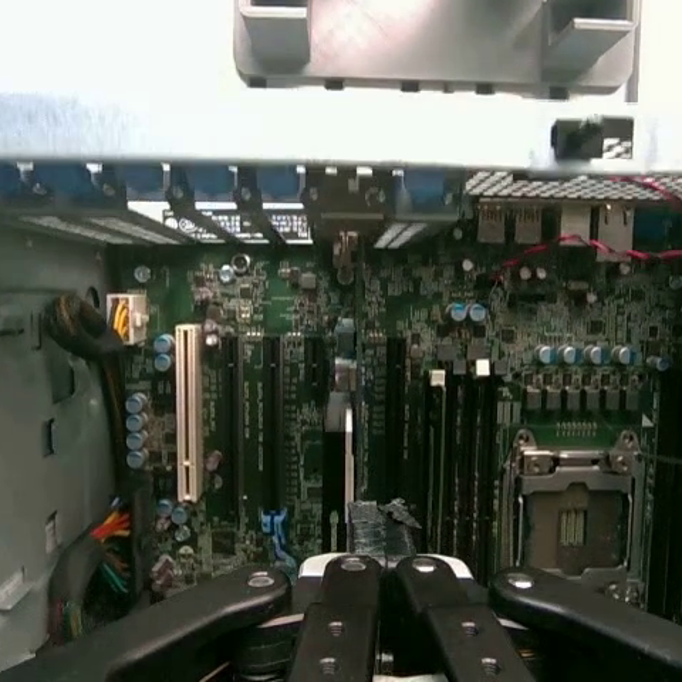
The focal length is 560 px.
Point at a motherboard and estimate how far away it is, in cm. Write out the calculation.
Pixel: (434, 387)
Edge pixels: (128, 396), (659, 402)
Span in pixels = √((659 - 128)² + (402 - 396)²) = 531 px
Real span ≈ 27.1 cm
Depth = focal length · real span / span in pixels = 560 · 27.1 / 531 = 28.6 cm
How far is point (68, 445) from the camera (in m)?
0.238
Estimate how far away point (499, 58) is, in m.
0.290
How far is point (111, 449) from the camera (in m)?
0.279
